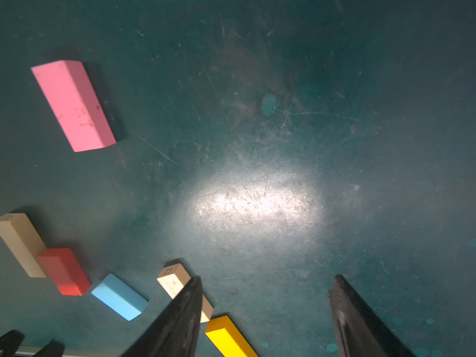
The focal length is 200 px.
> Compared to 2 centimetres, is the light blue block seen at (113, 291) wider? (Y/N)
Y
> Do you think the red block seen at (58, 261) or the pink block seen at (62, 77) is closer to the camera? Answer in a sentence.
That would be the pink block.
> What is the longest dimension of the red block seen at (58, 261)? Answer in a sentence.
I make the red block seen at (58, 261) about 6.3 centimetres.
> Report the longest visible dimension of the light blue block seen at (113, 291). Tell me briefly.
Probably 5.9 centimetres.
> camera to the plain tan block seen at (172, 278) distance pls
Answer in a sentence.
It's roughly 21.6 centimetres from the lens.
